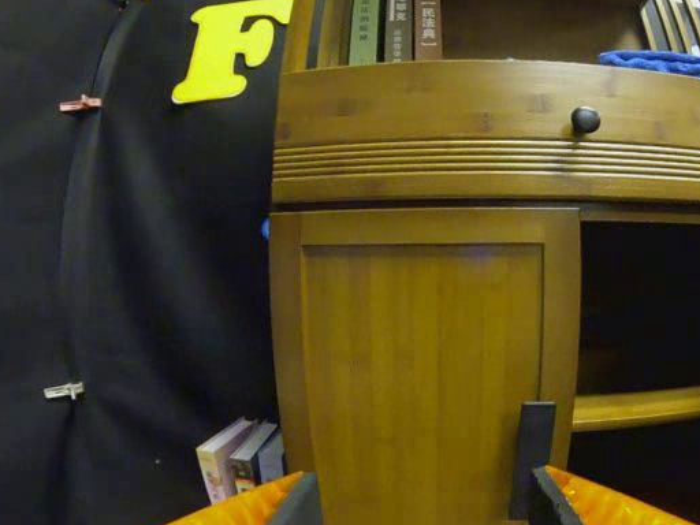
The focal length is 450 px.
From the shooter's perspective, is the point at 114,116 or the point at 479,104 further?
the point at 114,116

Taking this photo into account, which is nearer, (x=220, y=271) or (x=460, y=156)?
(x=460, y=156)

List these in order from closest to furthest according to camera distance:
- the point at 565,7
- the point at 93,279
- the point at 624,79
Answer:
the point at 624,79, the point at 565,7, the point at 93,279

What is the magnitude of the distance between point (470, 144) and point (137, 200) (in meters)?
0.788

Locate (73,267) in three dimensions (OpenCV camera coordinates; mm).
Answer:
(-639, 9, 858)

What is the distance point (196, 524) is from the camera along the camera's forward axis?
0.101 metres

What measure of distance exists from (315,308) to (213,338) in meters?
0.559

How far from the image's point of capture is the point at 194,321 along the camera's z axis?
88.2 cm

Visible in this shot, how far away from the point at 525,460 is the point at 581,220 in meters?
0.248

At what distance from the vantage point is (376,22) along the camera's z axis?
60.8 centimetres

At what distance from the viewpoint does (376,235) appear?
0.377 metres

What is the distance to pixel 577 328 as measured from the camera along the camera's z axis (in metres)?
0.342

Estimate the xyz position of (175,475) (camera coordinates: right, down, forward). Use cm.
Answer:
(-45.6, 58.3, 90.8)

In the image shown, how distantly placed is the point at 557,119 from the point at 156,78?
3.049ft

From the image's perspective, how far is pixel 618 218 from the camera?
326 mm

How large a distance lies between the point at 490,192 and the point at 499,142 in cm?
5.2

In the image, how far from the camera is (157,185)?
2.908 ft

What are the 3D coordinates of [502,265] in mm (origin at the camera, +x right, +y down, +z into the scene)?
(131, 3, 360)

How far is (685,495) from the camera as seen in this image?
0.435 meters

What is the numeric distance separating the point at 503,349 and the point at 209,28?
1.030m

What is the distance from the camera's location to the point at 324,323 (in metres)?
0.399

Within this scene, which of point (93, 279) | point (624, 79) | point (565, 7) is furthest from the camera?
point (93, 279)

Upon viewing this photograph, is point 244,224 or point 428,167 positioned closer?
point 428,167
